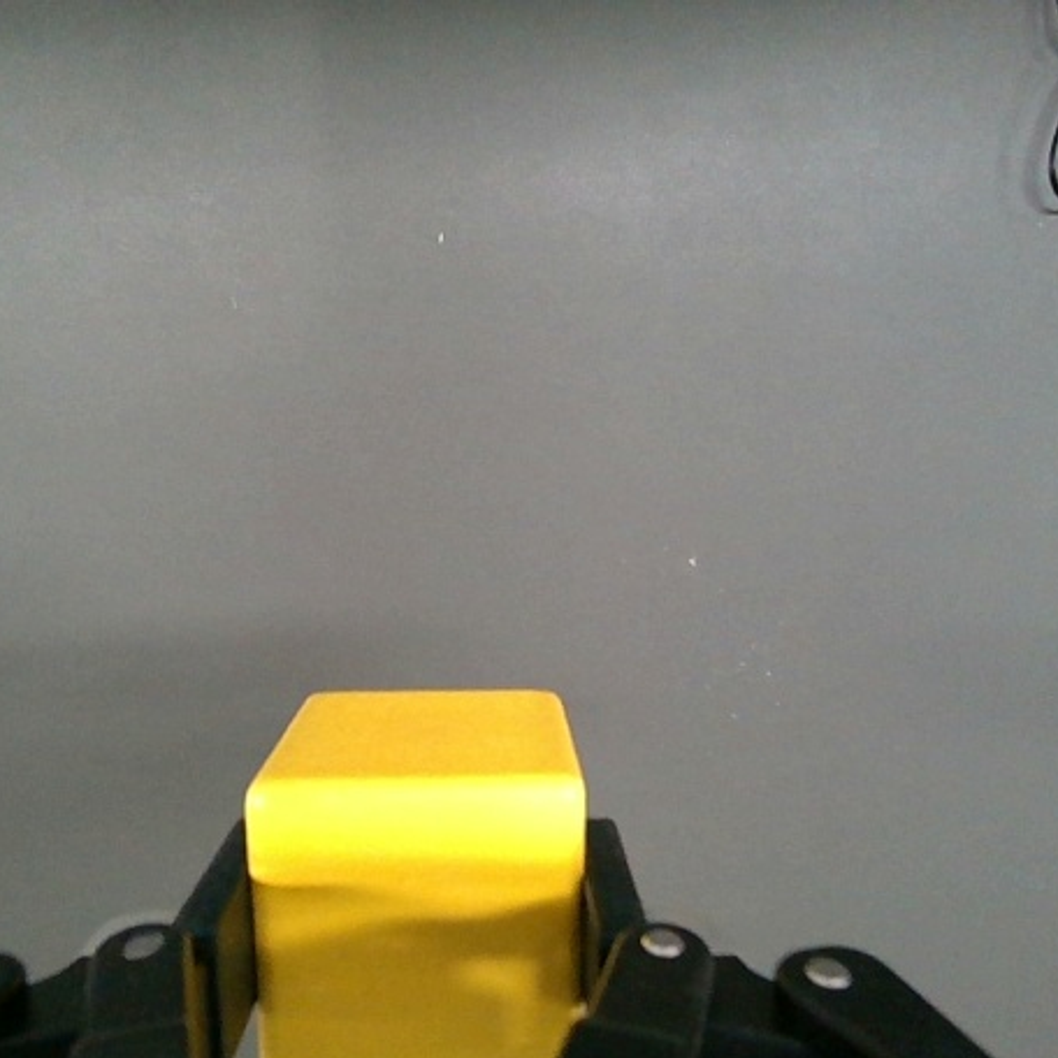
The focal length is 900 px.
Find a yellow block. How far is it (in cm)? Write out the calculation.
Position in the image: (414, 859)
Edge pixels: (251, 889), (583, 889)
Size in the image = 583 - 251 = 332 px
Real size ≈ 4.8 cm
Distance = focal length · real size / size in the image = 900 · 4.8 / 332 = 13.0 cm
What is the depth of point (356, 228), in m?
0.50
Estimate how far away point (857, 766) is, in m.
0.56
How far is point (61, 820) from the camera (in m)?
0.58
